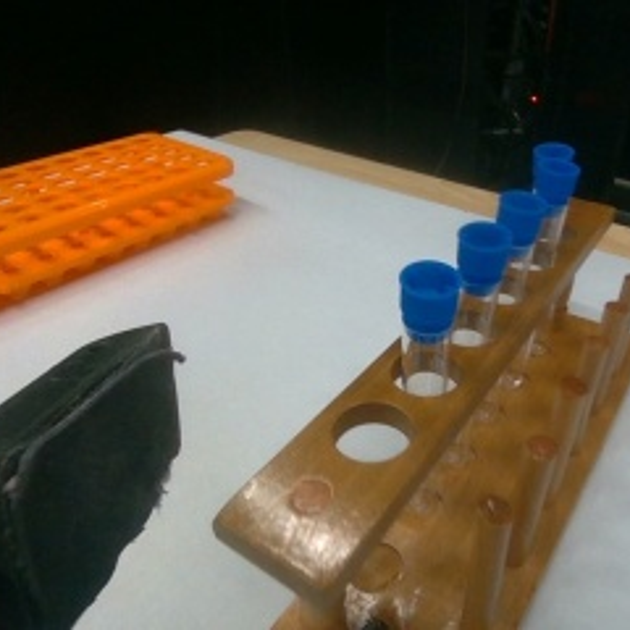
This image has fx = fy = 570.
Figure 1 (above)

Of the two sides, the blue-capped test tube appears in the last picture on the right.
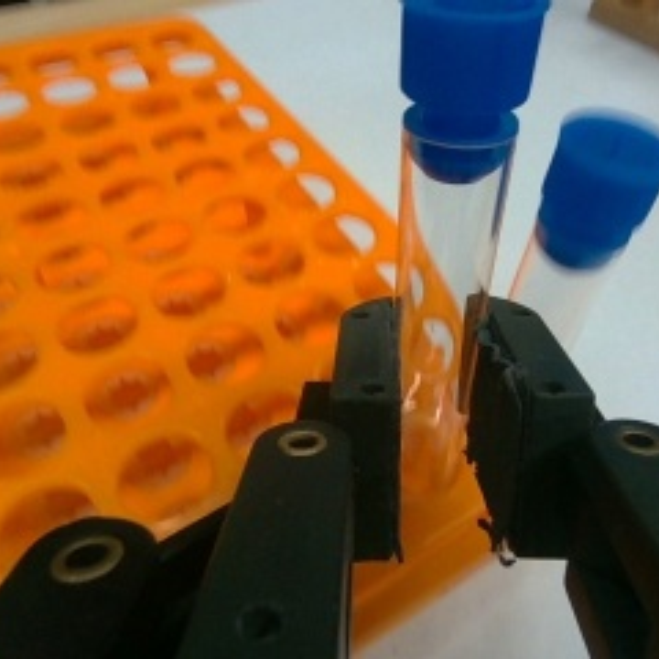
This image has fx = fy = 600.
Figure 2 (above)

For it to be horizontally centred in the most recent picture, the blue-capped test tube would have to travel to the left.
